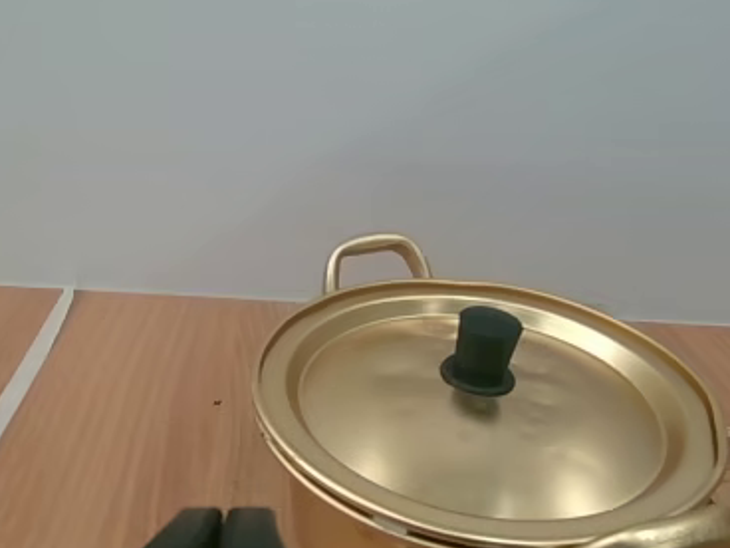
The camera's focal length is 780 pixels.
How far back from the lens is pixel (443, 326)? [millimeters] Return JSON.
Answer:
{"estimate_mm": 335}
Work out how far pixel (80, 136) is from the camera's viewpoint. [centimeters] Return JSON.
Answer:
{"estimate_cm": 44.4}
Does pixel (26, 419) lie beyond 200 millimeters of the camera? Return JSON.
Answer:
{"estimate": true}
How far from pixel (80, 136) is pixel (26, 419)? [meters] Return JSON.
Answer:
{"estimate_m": 0.173}
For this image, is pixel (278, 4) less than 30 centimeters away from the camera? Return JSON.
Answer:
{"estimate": false}
